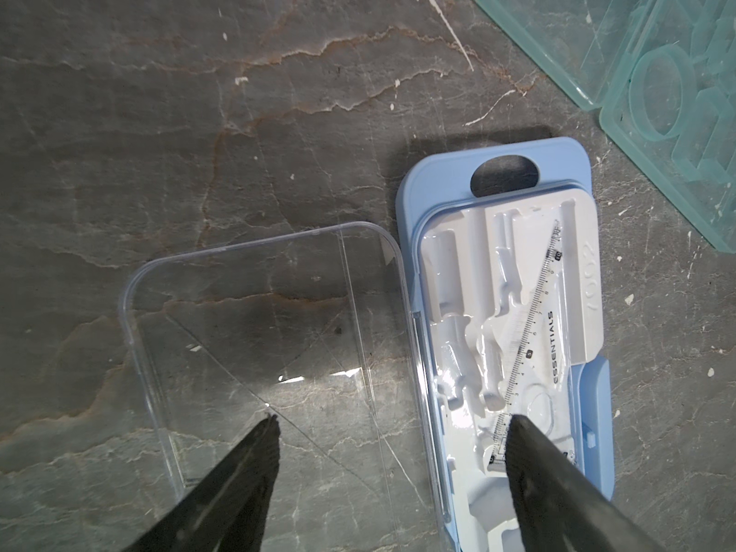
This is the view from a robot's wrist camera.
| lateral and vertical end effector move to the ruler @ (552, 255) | 7 cm to the right / 3 cm up |
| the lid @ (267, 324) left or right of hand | Left |
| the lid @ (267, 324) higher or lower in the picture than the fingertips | Higher |
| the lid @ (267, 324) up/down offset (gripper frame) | 1 cm up |
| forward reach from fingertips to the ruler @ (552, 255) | 7 cm |
